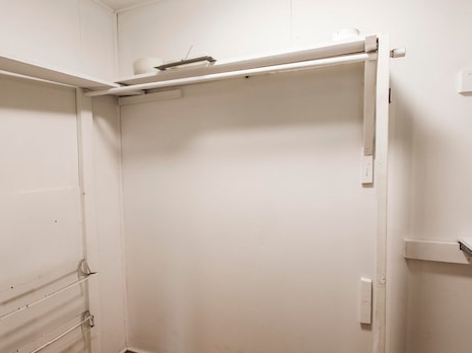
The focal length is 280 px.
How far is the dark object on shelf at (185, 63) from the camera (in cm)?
152.3
